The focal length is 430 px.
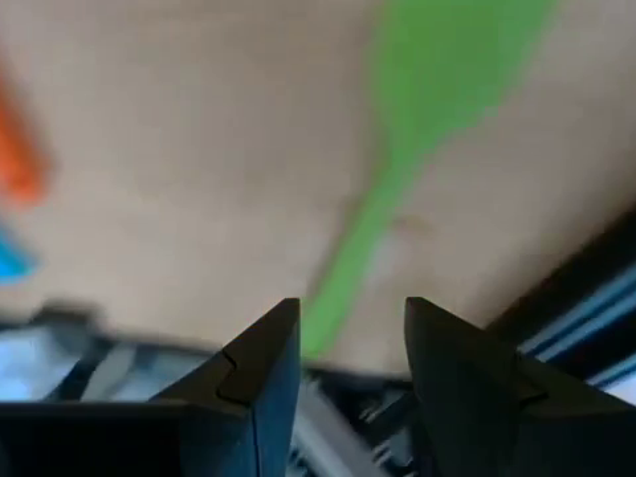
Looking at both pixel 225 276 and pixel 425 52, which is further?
pixel 225 276

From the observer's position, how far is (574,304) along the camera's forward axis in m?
0.177

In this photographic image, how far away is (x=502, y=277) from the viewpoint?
0.190 m

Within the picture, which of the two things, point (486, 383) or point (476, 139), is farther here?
point (476, 139)

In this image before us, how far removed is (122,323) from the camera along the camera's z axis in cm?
23.3

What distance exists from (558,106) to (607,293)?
0.279 feet

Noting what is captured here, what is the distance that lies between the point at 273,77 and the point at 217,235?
0.243 ft

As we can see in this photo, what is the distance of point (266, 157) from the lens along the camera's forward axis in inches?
5.58

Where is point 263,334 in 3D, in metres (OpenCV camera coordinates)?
(-0.011, 0.018, 0.082)

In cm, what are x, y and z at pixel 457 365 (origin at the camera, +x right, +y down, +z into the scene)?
(2.5, 2.2, 7.6)

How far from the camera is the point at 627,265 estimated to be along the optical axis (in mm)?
159

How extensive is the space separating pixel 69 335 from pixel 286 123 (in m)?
0.178

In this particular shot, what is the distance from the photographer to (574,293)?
179 mm

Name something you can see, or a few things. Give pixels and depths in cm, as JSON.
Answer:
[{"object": "green spatula", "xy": [420, 133], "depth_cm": 13.3}]

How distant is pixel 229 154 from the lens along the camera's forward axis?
0.141 meters

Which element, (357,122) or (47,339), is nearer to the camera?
(357,122)

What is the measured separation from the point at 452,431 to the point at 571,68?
10.0 centimetres

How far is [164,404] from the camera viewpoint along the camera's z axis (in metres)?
0.035
